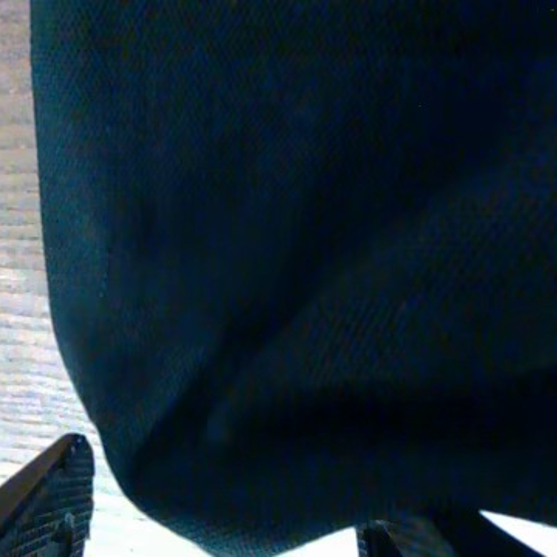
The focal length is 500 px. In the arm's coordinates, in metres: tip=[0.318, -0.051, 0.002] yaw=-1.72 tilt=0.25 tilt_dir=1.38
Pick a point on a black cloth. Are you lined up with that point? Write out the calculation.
Black cloth: at (370, 186)
Going straight down, the gripper lands at: (206, 457)
Gap right in the image ≈ 0.023 m
Gap up in the image ≈ 0.052 m
Image right, in the arm's axes = (cos(yaw), sin(yaw)) = (cos(-1.72), sin(-1.72)) = (-0.149, -0.989)
Image up, in the arm's axes = (-sin(yaw), cos(yaw)) = (0.989, -0.149)
Move = gap right × image right + gap up × image up = 0.023 × (-0.149, -0.989) + 0.052 × (0.989, -0.149) = (0.048, -0.030) m
Target = tip + move = (0.318, -0.051) + (0.048, -0.030) = (0.366, -0.081) m
Distance to move = √(0.048² + (-0.030)²) = 0.057 m
Lined up (within 0.02 m)? 0.057 ≥ 0.02, so no
